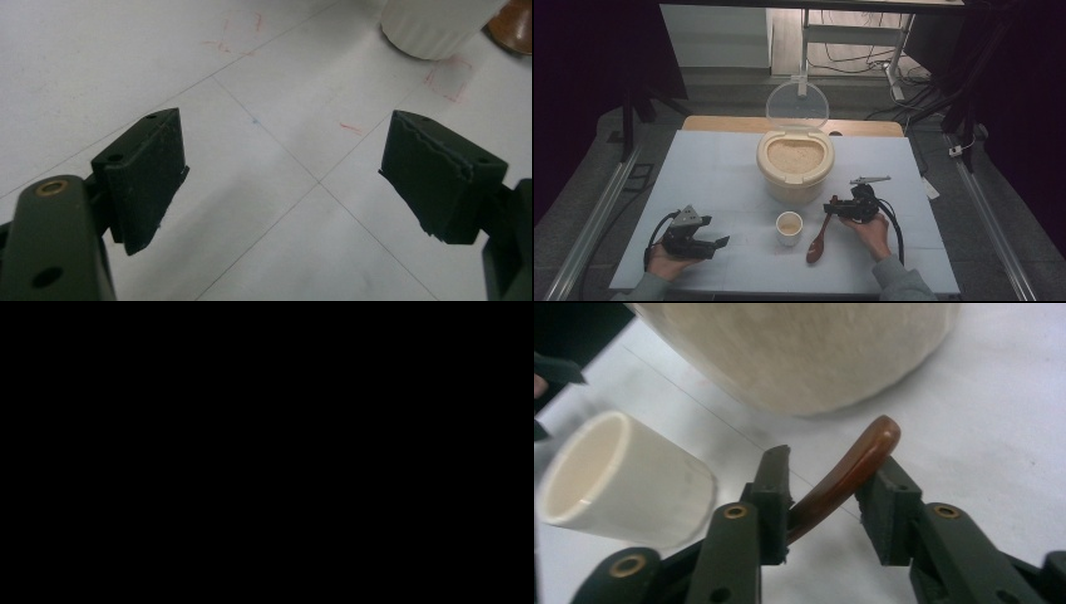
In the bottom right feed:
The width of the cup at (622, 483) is 2.4 in.
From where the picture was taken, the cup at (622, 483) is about 4.9 in away.
